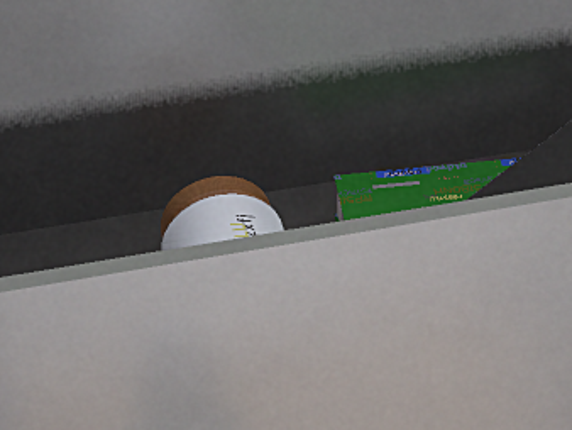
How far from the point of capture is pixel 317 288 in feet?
1.799

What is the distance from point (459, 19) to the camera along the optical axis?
2.806ft

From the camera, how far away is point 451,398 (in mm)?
599

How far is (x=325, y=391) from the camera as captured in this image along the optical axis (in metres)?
0.581

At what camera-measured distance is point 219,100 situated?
2.802 ft

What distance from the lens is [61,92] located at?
2.721 ft

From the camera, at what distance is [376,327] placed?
0.566 m
